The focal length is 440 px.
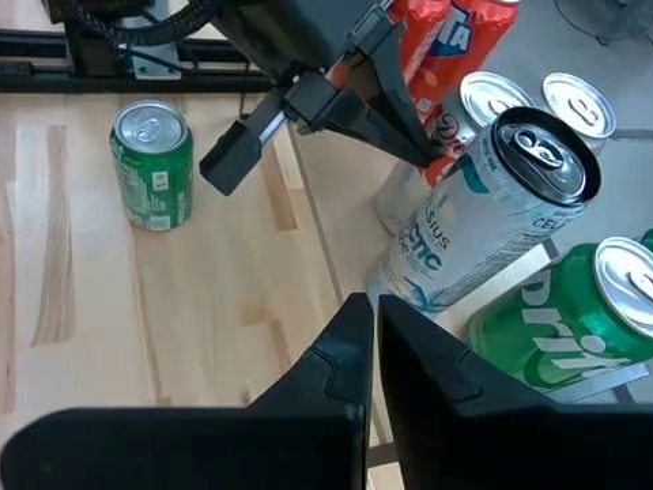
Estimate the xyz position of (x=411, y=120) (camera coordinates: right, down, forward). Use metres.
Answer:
(0.048, -0.070, 0.247)

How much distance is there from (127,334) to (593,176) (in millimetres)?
373

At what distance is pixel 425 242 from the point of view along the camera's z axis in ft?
0.765

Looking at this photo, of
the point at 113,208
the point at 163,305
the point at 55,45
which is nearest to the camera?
the point at 163,305

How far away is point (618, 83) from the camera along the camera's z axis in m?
2.428

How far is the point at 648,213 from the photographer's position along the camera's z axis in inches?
77.18

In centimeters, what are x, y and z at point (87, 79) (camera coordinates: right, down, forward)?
(-26.1, -18.1, 48.8)

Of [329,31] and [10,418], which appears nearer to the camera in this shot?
[329,31]

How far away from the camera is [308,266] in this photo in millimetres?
473

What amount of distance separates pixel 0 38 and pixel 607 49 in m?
3.086

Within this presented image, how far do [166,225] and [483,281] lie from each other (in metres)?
0.309

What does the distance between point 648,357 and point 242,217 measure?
376 mm

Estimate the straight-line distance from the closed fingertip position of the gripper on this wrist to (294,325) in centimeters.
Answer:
33.8

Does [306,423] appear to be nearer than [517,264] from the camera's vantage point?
Yes

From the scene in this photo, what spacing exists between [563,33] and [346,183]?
111.91 inches

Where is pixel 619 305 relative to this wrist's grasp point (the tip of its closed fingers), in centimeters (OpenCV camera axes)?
(12.5, 1.2, 9.5)

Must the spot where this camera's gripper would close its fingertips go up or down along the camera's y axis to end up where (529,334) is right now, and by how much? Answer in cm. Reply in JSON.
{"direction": "down", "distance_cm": 3.3}

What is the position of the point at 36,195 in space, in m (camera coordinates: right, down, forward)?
(-0.278, -0.048, 0.430)

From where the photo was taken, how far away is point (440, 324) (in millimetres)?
314

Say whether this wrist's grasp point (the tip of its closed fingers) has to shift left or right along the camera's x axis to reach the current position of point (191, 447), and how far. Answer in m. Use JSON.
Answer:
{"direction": "left", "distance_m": 0.025}

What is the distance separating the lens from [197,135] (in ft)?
1.680

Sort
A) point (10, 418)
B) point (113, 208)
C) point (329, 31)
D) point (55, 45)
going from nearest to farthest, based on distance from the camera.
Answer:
point (329, 31)
point (10, 418)
point (113, 208)
point (55, 45)

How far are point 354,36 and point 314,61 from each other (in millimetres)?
34

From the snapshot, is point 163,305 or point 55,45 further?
point 55,45

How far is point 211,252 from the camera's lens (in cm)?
45.1

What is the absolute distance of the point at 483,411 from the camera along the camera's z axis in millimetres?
56

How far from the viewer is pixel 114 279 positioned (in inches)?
16.27
